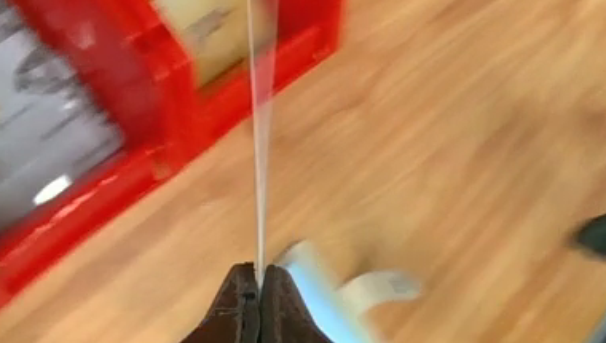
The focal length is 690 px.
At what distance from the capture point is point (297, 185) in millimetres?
408

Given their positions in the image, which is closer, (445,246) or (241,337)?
(241,337)

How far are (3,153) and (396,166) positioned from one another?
0.240 m

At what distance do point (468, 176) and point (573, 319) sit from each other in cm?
13.9

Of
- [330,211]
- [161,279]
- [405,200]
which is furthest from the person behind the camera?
[405,200]

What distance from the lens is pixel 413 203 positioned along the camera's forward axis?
1.479ft

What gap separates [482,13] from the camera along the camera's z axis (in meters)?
0.511

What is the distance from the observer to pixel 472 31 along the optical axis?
50.3 centimetres

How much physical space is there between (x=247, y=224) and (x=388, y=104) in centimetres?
13.1

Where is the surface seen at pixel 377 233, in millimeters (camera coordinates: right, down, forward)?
(46, 39, 432)

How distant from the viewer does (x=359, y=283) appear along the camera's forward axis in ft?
1.368

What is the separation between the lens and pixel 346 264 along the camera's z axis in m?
0.417

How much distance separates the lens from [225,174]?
1.263ft

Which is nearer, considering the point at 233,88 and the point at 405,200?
the point at 233,88

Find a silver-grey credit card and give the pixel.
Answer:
(262, 112)

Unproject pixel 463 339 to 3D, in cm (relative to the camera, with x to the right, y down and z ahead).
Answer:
(10.5, 11.0, 45.4)

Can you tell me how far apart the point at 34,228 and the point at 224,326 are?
20.9 centimetres

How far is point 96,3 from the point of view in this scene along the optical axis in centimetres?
28.6
